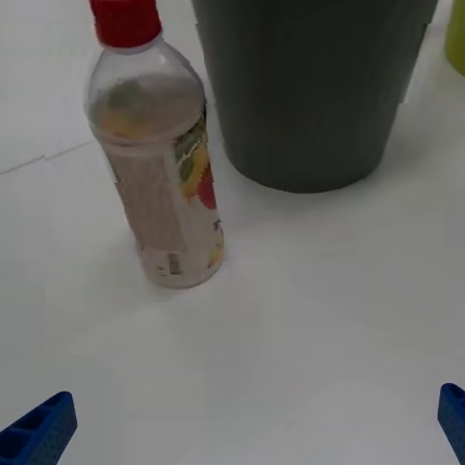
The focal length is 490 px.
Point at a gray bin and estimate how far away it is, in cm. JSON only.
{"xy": [315, 25], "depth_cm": 29.5}
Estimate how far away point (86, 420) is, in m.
0.32
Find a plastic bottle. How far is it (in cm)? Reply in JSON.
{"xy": [156, 141], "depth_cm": 26.1}
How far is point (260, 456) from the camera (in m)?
0.30
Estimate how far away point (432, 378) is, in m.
0.33
